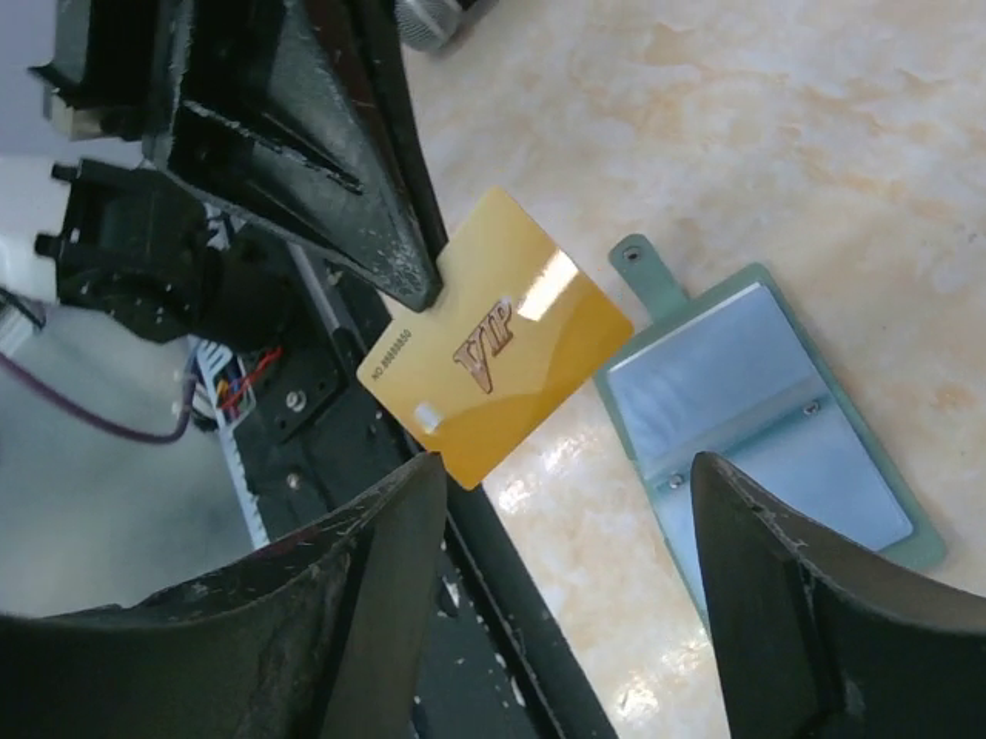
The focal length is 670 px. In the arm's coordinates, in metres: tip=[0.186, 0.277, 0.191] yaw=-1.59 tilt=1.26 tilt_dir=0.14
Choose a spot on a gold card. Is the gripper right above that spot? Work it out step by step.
Gold card: pixel (478, 362)
Spot straight below the gripper: (746, 542)
Error right in the picture ≈ -0.039 m
Error up in the picture ≈ 0.037 m
Picture right, in the arm's axes = (cos(yaw), sin(yaw)) = (cos(-1.59), sin(-1.59)) = (-0.019, -1.000)
Picture up, in the arm's axes = (-sin(yaw), cos(yaw)) = (1.000, -0.019)
Move = error right * picture right + error up * picture up = -0.039 * (-0.019, -1.000) + 0.037 * (1.000, -0.019) = (0.038, 0.038) m
New position = tip + move = (0.186, 0.277) + (0.038, 0.038) = (0.224, 0.315) m
Length of the move = sqrt(0.038^2 + 0.038^2) = 0.054 m
Lined up (within 0.02 m)? 0.054 >= 0.02, so no
